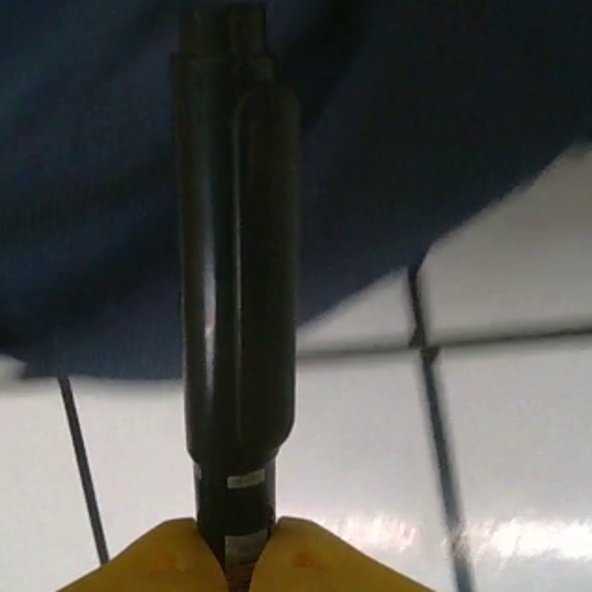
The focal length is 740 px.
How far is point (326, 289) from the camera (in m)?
0.159
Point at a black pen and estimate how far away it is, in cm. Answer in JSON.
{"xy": [233, 272], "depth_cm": 7.4}
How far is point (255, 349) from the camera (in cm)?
7.6
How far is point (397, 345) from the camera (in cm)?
15.6
